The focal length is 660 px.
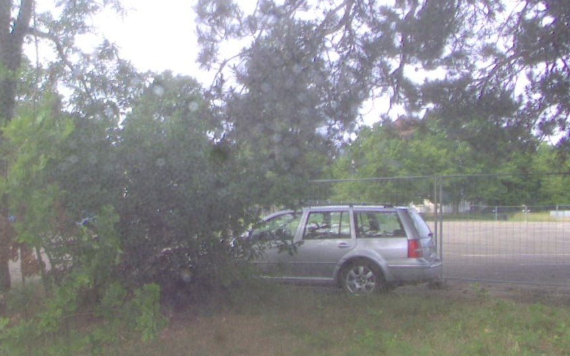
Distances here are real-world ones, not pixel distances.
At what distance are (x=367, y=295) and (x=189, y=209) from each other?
3386 millimetres

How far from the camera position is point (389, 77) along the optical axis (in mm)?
7887

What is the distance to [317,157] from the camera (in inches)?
303

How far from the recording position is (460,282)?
44.3 ft

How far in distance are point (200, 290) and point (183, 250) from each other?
587 mm

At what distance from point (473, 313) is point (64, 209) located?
19.1 feet

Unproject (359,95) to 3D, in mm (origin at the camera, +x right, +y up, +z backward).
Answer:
(853, 955, -8291)

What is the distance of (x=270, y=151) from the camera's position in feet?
29.7

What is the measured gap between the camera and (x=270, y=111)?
774 centimetres

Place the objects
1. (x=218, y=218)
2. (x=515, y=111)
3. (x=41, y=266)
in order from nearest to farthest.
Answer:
1. (x=41, y=266)
2. (x=218, y=218)
3. (x=515, y=111)

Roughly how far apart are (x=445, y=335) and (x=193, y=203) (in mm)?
2728

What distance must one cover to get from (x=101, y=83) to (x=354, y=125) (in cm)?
369

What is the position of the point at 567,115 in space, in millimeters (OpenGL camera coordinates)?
(4570, 966, -11971)

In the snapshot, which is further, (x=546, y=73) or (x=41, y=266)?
(x=546, y=73)

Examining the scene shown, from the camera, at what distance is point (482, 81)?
12809mm

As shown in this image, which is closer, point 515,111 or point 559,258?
point 515,111

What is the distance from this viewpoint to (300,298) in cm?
865

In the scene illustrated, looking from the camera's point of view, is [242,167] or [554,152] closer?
[242,167]

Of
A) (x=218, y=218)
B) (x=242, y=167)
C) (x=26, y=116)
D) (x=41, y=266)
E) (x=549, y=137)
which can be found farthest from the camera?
(x=549, y=137)

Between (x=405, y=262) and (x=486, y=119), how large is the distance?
2959mm

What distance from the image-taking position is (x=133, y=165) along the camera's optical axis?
6868 millimetres

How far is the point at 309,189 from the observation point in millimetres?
6813

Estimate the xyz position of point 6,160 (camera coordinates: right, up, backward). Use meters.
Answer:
(-1.69, 0.11, -3.78)
